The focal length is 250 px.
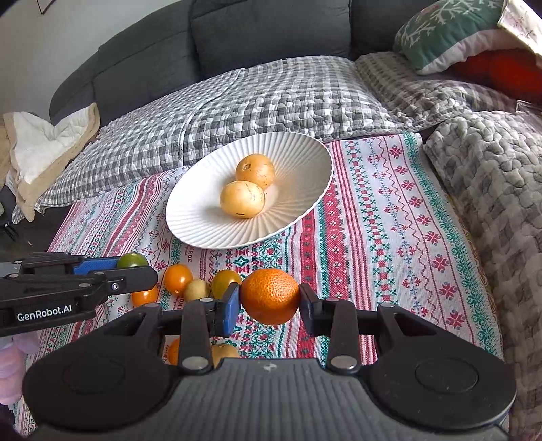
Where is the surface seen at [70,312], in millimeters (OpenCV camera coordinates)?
(-102, 43, 95)

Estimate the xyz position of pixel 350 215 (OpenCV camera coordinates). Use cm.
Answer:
(8.6, -1.6, 26.0)

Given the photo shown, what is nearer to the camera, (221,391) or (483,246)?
(221,391)

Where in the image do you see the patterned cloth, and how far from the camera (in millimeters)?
(389,210), 246 millimeters

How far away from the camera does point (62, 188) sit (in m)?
0.588

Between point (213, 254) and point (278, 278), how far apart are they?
0.521 feet

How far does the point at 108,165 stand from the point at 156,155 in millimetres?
167

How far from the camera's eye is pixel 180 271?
25.0 cm

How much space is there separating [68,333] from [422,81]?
0.697 metres

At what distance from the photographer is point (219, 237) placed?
0.258 meters

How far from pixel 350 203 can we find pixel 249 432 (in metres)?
0.262

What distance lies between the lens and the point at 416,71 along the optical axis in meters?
0.317

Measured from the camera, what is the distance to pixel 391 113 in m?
0.333

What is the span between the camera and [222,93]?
558 millimetres

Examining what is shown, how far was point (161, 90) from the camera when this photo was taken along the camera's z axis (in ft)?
2.688

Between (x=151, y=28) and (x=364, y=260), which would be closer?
(x=364, y=260)

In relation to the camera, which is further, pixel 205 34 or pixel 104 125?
pixel 104 125

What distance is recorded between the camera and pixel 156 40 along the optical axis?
2.408 ft
